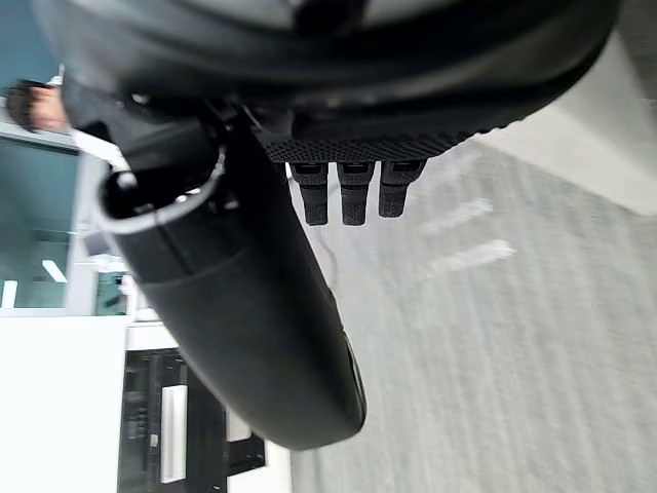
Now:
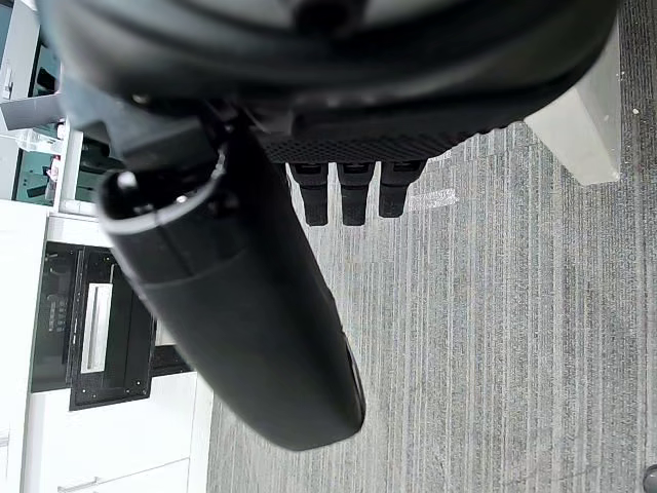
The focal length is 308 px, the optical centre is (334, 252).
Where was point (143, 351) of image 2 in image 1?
[217, 450]
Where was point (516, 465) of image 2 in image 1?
out of view
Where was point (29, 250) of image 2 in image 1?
[110, 361]
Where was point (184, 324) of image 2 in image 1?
on the gripper
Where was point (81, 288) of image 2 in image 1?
[157, 393]
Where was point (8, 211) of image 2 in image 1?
[91, 328]
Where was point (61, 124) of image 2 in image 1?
hidden
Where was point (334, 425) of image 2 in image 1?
on the gripper
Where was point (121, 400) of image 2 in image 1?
out of view
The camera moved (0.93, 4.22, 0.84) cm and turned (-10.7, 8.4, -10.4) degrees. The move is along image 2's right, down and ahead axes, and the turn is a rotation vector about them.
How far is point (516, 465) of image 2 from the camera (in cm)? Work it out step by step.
Match in image 1: out of view, so can't triangulate
Depth ≈ 58.7 cm
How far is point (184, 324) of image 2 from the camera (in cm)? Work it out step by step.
Match in image 1: it moves with the camera, so can't triangulate
Depth ≈ 5.0 cm
